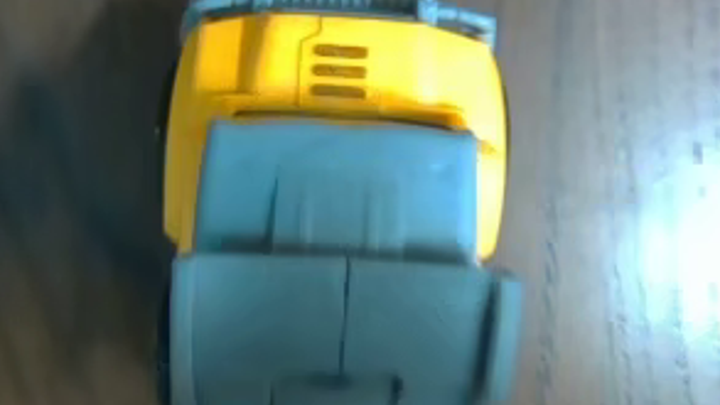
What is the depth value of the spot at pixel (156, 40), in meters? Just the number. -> 0.167
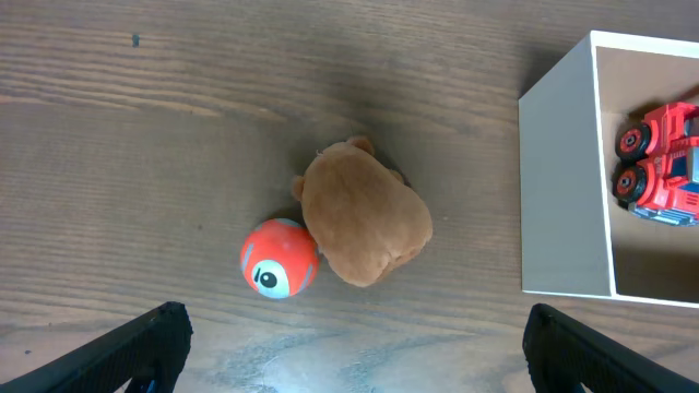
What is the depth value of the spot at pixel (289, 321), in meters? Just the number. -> 0.291
